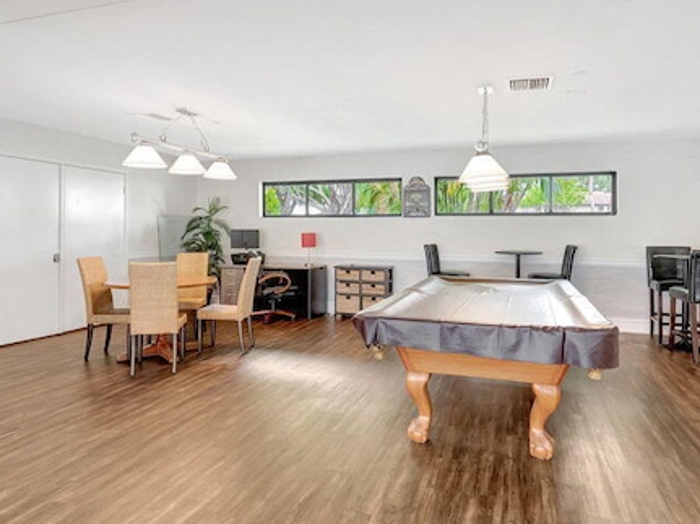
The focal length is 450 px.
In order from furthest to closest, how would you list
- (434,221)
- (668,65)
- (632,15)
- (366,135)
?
1. (434,221)
2. (366,135)
3. (668,65)
4. (632,15)

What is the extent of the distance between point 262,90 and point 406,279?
3.89 metres

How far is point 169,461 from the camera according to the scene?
8.65 ft

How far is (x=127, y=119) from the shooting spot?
4.93 meters

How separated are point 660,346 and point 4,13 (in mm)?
6098

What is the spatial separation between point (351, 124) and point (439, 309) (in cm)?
278

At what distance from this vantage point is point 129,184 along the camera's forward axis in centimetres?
665

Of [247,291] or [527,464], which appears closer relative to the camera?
[527,464]

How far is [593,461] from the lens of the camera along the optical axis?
251 cm

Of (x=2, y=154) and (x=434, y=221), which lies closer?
(x=2, y=154)

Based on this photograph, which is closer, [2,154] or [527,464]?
[527,464]

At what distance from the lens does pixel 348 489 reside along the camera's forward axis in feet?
7.59

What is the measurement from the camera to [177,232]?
756cm

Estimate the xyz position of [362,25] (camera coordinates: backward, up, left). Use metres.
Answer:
(-2.53, 1.39, -0.08)

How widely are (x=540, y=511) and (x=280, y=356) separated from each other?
3.16 metres

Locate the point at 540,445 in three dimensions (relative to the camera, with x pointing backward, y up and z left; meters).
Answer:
(-2.57, -1.05, -1.10)

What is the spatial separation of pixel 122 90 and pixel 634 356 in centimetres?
557

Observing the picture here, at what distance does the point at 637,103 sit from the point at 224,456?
4.45 meters

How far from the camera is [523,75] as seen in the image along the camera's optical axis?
329cm

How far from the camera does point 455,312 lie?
291cm

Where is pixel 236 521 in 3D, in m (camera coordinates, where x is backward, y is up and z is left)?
(-2.09, -1.15, 0.50)

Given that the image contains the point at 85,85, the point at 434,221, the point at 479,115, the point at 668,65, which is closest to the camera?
the point at 668,65

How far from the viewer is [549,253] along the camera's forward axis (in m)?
6.13
